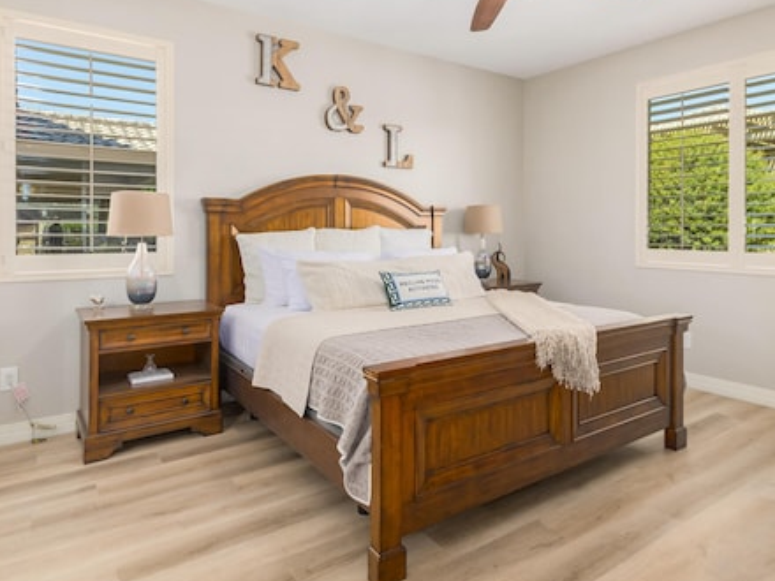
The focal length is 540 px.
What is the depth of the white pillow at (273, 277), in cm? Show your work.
Opposite edges: (273, 247), (274, 307)
Real size ≈ 36.8 cm
Size in the image = sqrt((274 - 273)^2 + (307 - 247)^2) = 60 px
Depth = focal length * real size / size in the image = 540 * 36.8 / 60 = 331.2 cm
